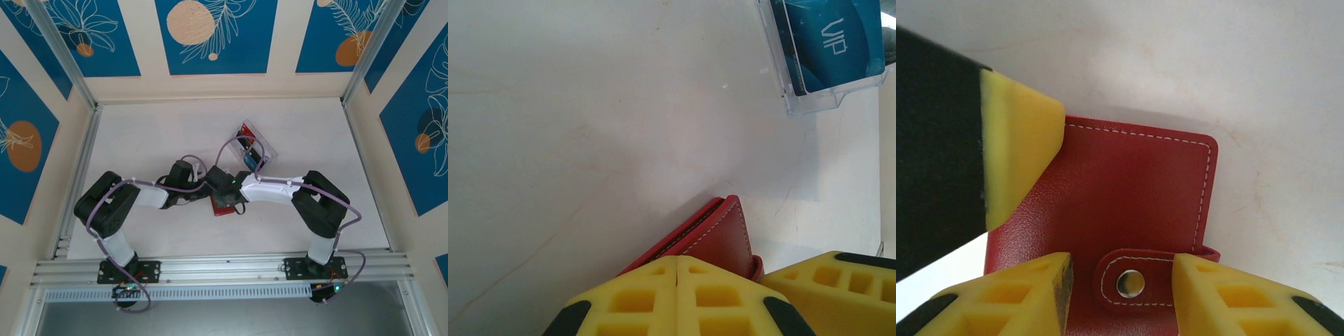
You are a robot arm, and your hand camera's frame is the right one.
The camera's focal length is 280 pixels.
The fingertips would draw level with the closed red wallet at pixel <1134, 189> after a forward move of 11 millimetres.
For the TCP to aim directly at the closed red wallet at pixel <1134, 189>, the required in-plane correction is 4 millimetres right and 24 millimetres up.
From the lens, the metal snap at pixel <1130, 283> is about 92 millimetres away.
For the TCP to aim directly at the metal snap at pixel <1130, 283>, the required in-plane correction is 3 millimetres right and 4 millimetres down.
